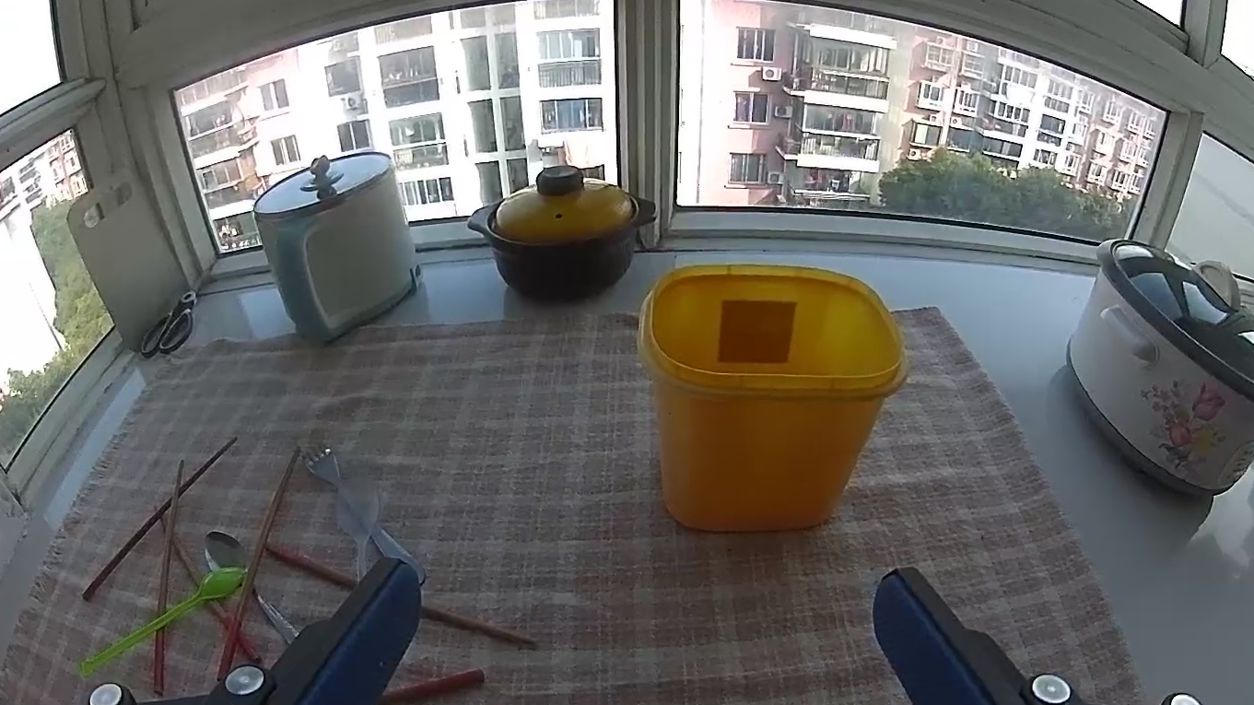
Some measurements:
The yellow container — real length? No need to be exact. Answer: 17 centimetres.
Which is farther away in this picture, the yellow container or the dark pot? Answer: The dark pot.
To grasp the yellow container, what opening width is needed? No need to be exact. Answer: 12 centimetres.
